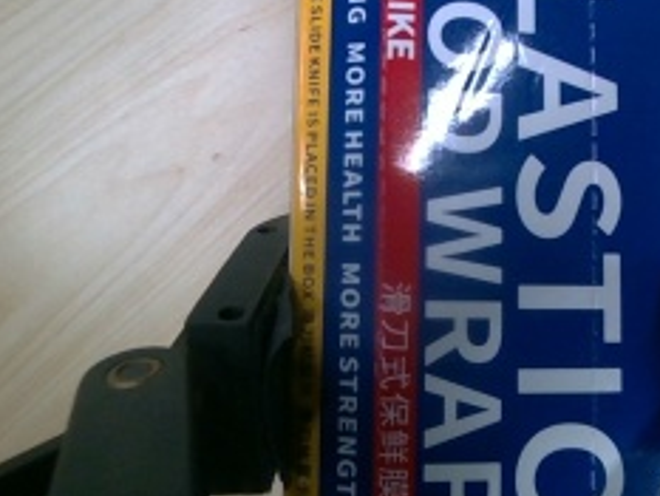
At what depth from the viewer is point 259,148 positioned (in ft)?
0.807

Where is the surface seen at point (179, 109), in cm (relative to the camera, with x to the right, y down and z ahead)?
(-5.7, -5.3, 24.2)

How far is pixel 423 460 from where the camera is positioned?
81mm

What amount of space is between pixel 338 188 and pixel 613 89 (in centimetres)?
4.2

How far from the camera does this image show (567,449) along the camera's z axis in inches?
3.16

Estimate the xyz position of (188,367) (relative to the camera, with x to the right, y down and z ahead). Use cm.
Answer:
(-1.6, 1.3, 7.3)

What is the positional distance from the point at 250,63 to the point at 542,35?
17.5 centimetres

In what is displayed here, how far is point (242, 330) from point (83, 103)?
0.196m

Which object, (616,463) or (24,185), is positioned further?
(24,185)

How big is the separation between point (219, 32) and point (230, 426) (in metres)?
0.197

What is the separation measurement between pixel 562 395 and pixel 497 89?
1.69 inches

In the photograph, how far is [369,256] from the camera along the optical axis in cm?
8.4

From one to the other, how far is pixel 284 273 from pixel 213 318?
0.016 m

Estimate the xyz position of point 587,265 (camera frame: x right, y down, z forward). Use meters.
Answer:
(0.036, 0.002, 0.081)

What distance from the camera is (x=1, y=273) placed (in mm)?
242

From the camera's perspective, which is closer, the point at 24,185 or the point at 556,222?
the point at 556,222

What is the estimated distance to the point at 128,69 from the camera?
23.9 centimetres

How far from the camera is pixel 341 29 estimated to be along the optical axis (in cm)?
8.5

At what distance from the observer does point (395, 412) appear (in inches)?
3.24

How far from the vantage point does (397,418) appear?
0.270ft
